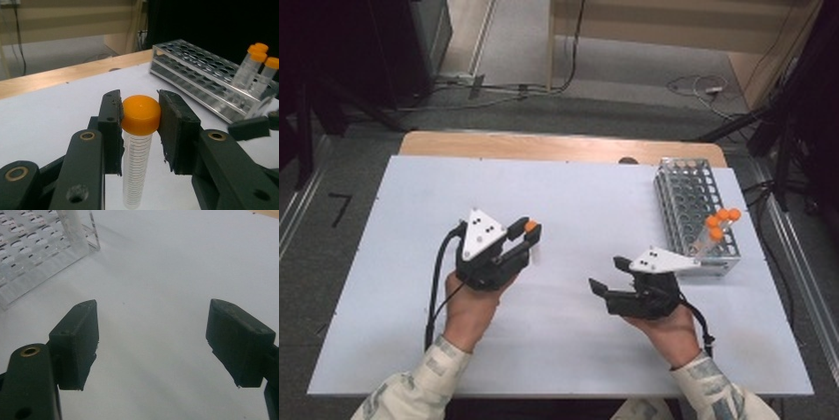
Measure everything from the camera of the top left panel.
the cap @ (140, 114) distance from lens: 9.1 centimetres
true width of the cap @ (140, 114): 1.8 centimetres
